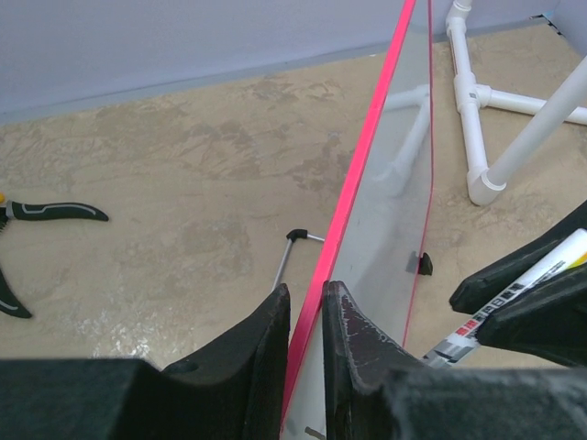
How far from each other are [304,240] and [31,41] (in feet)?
1.297

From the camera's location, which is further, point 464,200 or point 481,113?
point 481,113

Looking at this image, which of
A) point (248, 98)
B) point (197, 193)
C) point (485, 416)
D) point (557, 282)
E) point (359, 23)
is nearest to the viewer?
point (485, 416)

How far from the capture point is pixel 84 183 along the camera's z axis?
0.489 metres

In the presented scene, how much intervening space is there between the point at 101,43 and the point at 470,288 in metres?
0.549

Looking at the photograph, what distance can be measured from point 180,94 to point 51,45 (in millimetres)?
152

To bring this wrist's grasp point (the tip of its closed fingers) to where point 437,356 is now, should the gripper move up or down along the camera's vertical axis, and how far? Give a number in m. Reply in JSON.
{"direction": "down", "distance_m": 0.025}

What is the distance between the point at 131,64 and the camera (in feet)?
1.832

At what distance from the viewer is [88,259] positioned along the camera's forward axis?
44.2cm

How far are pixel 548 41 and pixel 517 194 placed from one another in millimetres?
403

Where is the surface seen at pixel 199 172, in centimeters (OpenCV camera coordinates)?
(-11.5, -5.9, 50.6)

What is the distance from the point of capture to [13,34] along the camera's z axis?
0.480m

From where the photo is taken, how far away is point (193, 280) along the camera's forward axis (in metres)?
0.436

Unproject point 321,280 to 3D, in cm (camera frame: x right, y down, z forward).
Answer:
(1.1, 2.3, 15.1)

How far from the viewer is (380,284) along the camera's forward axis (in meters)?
0.238

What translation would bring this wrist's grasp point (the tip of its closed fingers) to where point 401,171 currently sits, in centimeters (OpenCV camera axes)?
(6.5, -5.8, 11.1)

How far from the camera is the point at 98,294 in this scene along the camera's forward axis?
1.388 feet

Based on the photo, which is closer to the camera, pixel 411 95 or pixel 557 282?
pixel 557 282

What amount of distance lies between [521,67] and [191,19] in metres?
0.556

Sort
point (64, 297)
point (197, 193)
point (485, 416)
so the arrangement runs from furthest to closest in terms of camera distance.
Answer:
point (197, 193), point (64, 297), point (485, 416)

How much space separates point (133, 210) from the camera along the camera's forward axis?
0.474 m

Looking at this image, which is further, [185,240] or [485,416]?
[185,240]

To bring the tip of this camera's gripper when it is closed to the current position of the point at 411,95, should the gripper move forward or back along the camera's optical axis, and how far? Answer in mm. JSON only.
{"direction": "forward", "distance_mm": 113}

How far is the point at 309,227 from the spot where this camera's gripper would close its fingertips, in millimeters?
328

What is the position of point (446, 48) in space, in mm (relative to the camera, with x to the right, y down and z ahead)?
(269, -303, 669)

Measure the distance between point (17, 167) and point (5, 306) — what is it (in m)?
0.178

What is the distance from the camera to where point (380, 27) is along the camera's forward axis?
25.88 inches
